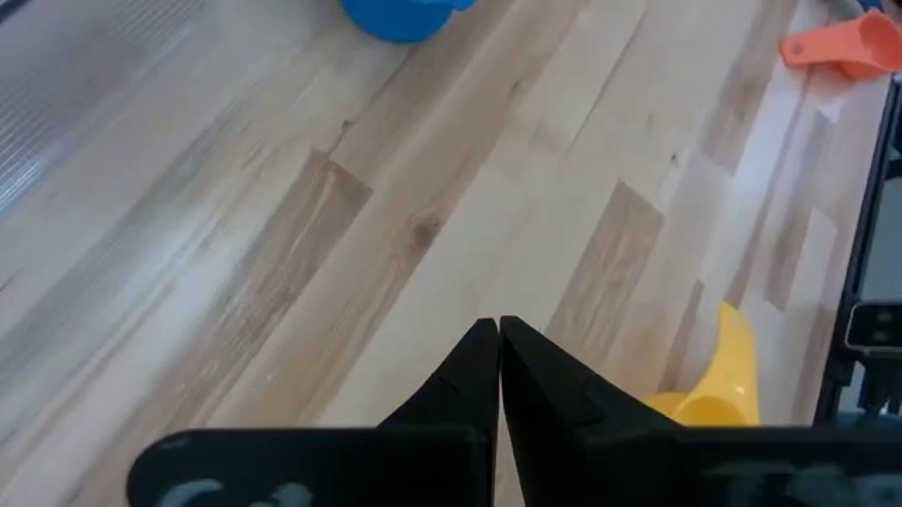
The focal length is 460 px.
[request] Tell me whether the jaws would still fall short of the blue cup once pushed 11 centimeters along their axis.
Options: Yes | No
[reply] Yes
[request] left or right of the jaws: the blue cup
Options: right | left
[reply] left
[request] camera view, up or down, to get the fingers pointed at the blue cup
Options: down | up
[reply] up
